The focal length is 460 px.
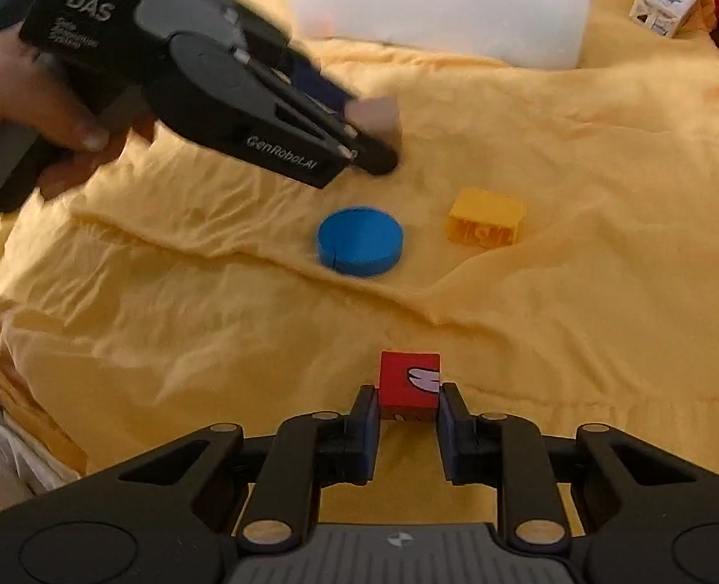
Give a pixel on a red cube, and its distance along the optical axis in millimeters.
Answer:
(410, 385), 143 millimeters

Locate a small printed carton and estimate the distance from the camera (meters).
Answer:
(670, 0), 0.301 meters

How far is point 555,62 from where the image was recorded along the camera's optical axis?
274 mm

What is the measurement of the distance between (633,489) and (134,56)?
17.0cm

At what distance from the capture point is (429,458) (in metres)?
0.159

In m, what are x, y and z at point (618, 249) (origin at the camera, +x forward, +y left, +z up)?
(0.190, -0.118, 0.020)

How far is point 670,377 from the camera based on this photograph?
0.507ft

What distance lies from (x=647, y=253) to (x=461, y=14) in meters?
0.208

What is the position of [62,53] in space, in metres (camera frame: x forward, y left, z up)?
(0.111, 0.096, 0.074)

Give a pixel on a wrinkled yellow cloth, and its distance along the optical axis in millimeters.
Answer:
(600, 306), 178 millimeters

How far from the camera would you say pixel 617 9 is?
347mm

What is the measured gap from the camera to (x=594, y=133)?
238mm

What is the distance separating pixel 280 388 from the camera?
18.2 centimetres

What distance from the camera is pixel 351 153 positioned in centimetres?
19.2

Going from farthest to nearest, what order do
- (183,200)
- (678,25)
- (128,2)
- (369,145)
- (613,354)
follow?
(678,25)
(183,200)
(369,145)
(613,354)
(128,2)

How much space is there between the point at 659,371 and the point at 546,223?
8.7cm

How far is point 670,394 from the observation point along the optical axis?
15.1 cm

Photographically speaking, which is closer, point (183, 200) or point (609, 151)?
point (609, 151)

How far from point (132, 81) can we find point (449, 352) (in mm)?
154

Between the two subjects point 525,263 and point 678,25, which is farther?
point 678,25
